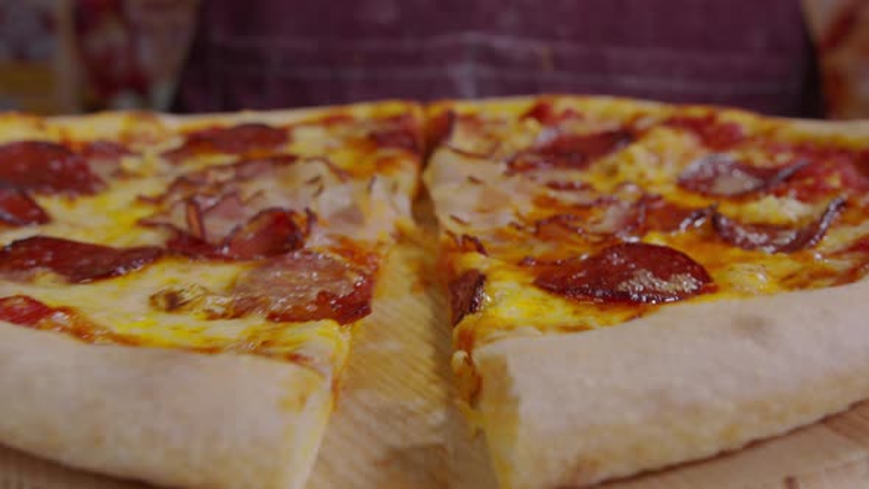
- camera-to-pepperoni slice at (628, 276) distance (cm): 34
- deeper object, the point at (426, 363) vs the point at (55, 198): point at (55, 198)
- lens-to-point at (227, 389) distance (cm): 29
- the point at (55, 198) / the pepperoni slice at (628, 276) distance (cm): 19
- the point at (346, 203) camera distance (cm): 41
